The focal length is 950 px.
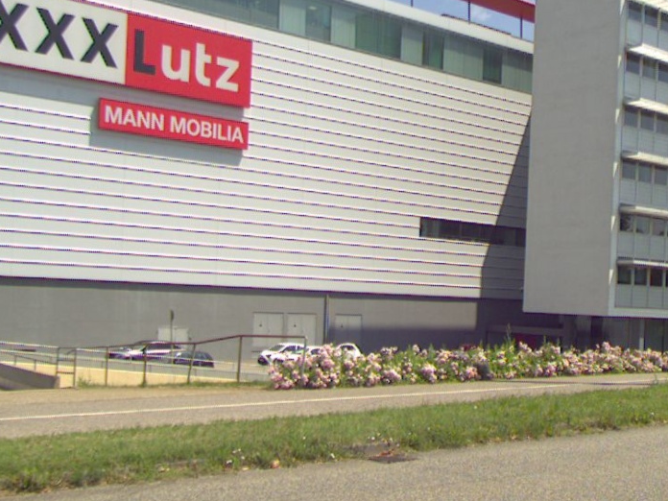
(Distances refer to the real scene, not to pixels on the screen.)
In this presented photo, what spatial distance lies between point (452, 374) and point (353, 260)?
5239 cm

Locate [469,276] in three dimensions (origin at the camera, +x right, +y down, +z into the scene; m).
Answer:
(11.08, 2.10, 77.10)

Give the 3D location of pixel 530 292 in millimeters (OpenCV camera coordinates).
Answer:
(13931, 2875, 66986)

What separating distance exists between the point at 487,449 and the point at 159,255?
52.5m

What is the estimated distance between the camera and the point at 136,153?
6028 cm

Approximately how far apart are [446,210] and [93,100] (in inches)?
1160

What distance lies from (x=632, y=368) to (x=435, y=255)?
53.4m

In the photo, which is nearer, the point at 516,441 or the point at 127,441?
the point at 127,441

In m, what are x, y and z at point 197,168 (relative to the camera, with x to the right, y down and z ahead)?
(-8.84, -5.11, 62.75)

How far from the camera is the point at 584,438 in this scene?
11.1 m

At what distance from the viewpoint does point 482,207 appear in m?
78.0

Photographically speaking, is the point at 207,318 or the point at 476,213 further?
the point at 476,213

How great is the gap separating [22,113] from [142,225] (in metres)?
9.40

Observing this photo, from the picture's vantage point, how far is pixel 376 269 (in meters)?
71.4

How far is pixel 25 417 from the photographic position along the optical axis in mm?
11075

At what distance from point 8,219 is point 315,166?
21771 millimetres

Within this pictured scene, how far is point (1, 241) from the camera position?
181 ft

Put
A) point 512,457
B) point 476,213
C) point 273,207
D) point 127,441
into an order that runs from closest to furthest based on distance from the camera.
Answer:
point 127,441, point 512,457, point 273,207, point 476,213

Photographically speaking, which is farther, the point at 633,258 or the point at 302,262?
the point at 302,262

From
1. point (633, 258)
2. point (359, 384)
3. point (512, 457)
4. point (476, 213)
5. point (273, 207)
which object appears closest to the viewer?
point (512, 457)

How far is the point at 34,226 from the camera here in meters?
56.4

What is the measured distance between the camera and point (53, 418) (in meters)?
10.9

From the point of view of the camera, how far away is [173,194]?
202ft
